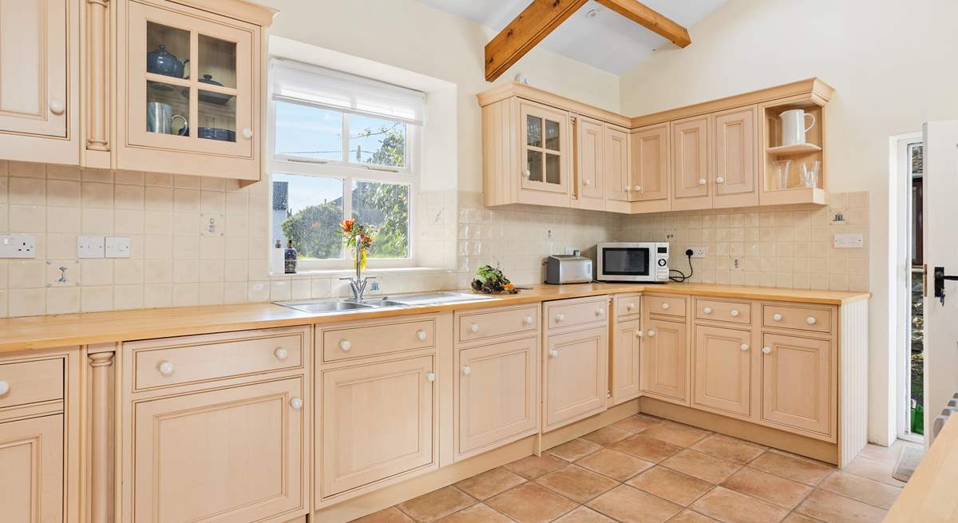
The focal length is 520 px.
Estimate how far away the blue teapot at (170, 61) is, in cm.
198.6
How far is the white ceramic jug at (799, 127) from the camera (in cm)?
323.8
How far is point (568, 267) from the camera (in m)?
3.783
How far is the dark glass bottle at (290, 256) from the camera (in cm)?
270.3
